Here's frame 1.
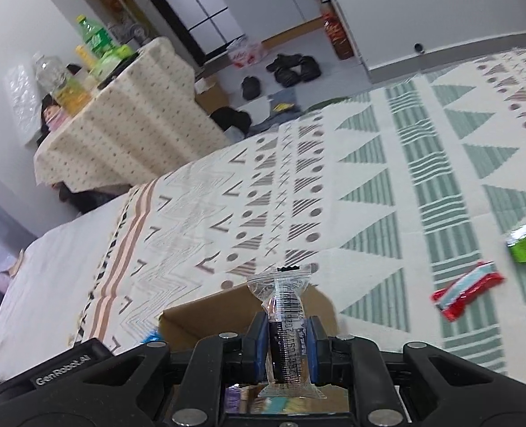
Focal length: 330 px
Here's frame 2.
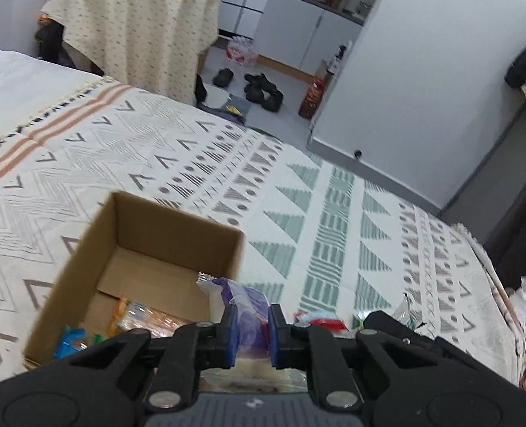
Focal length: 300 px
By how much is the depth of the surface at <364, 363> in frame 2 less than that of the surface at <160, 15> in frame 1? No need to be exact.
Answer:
2694 millimetres.
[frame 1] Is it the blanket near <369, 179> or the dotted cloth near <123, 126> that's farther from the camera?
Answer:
The dotted cloth.
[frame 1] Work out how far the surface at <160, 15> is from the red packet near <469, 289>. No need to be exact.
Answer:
About 3466 millimetres.
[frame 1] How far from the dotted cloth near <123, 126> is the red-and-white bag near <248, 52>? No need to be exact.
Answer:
About 1843 millimetres.
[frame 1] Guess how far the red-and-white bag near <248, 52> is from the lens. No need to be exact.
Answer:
About 2356 millimetres.
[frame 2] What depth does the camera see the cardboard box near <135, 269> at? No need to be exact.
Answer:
About 337 millimetres.
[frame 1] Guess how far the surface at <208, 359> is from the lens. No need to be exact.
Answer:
About 79 millimetres.
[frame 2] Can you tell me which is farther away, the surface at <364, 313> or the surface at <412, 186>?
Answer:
The surface at <412, 186>.
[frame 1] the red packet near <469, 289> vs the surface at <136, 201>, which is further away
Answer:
The surface at <136, 201>.
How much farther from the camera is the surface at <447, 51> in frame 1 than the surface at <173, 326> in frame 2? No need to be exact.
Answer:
939 millimetres.
